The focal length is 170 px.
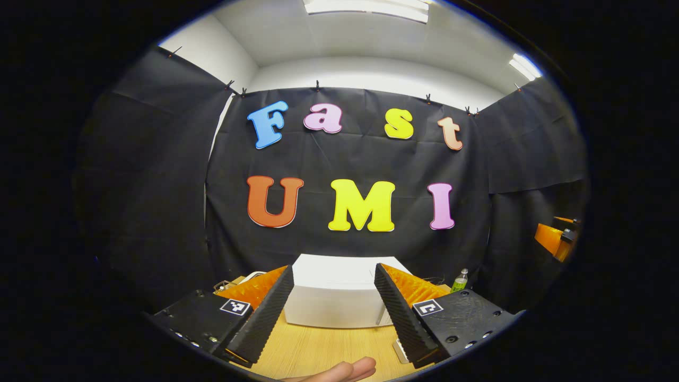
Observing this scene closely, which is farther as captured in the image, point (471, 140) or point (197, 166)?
point (471, 140)

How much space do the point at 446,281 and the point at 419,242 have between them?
1.281 feet

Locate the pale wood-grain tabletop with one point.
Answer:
(318, 347)

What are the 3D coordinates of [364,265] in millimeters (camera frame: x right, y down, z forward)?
(97, 293, 559)

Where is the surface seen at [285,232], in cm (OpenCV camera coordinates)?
(-25.3, 21.7, 78.2)

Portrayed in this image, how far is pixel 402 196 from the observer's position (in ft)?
2.707

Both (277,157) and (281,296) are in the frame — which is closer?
(281,296)

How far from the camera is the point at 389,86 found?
37.40 inches

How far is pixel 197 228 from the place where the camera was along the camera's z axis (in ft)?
2.096

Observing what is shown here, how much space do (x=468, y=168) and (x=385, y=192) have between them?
2.002 feet

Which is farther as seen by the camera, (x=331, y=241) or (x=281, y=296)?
(x=331, y=241)

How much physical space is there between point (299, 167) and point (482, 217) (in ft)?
3.763

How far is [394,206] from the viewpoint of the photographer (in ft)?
2.684

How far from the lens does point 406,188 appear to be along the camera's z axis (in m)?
0.832

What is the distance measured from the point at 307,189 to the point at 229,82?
1.028m

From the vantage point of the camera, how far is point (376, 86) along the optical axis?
3.096 ft

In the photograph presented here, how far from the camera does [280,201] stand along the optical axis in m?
0.807

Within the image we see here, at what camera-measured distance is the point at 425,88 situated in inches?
37.99
